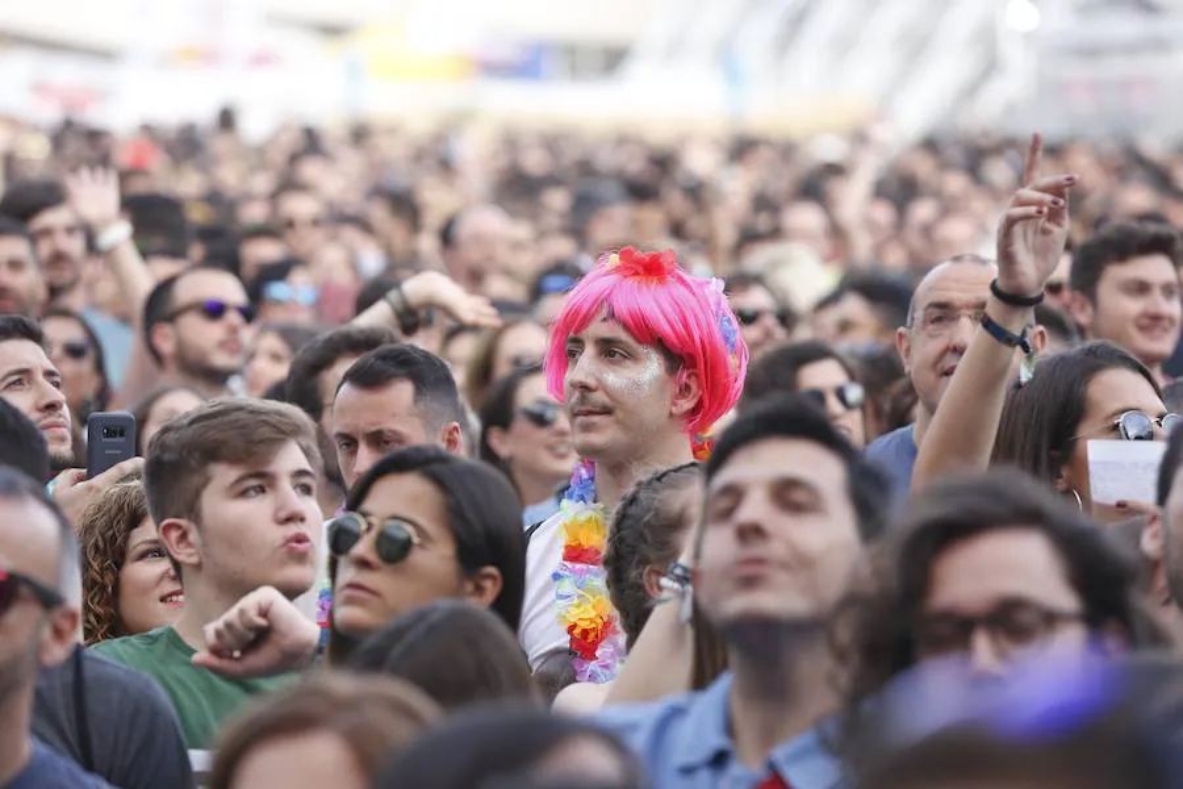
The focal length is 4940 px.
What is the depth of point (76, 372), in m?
16.859
